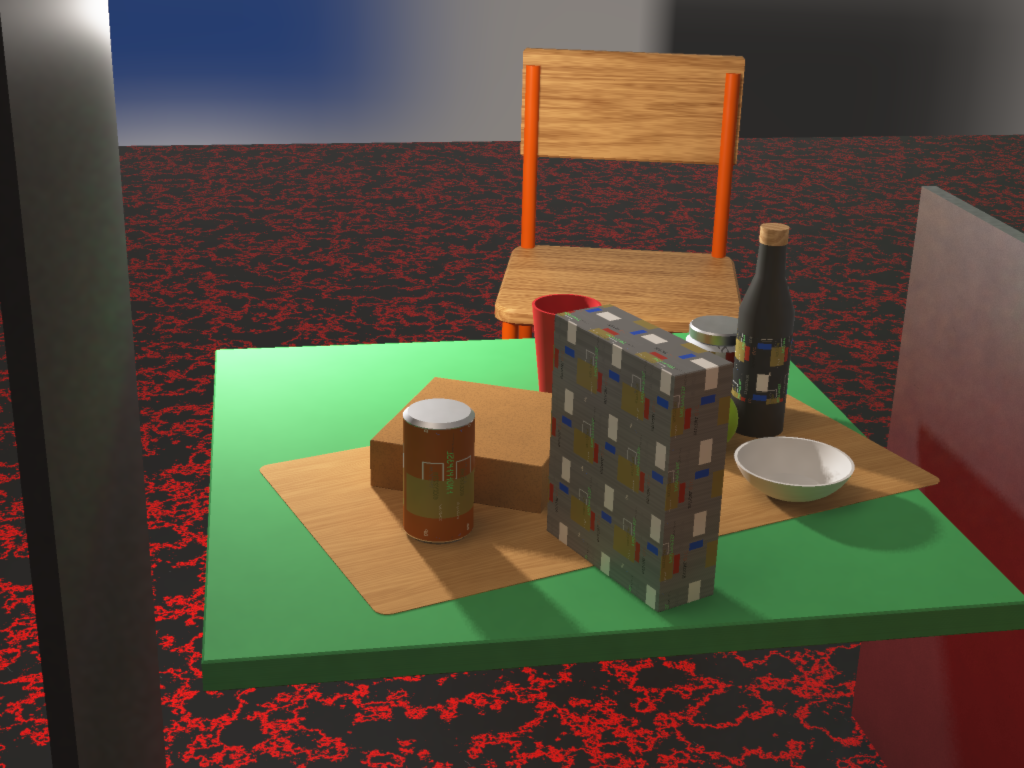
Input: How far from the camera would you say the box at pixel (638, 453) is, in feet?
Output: 4 ft
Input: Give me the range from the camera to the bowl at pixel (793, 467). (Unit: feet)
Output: 5 ft
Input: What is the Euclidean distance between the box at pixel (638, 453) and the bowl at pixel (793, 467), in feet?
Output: 1 ft
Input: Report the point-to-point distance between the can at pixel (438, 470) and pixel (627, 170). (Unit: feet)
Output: 14 ft
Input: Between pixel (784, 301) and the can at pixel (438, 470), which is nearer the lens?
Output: the can at pixel (438, 470)
